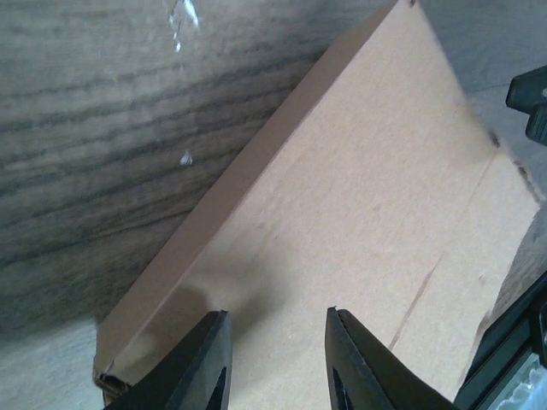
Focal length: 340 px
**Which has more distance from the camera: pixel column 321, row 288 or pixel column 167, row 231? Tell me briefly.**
Pixel column 167, row 231, by depth.

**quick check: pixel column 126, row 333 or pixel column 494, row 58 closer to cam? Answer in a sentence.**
It looks like pixel column 126, row 333 is nearer.

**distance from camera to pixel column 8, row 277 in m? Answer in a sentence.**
I'd say 0.113 m.

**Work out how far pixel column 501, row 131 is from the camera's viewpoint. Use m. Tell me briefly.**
0.287 m or so.

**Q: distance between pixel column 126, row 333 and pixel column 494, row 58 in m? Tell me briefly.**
About 0.334 m, straight-line.

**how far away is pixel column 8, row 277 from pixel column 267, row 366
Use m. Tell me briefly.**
~0.093 m

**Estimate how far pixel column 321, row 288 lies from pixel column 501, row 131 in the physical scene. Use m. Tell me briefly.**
approx 0.265 m

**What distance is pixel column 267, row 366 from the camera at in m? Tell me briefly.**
Approximately 0.105 m.

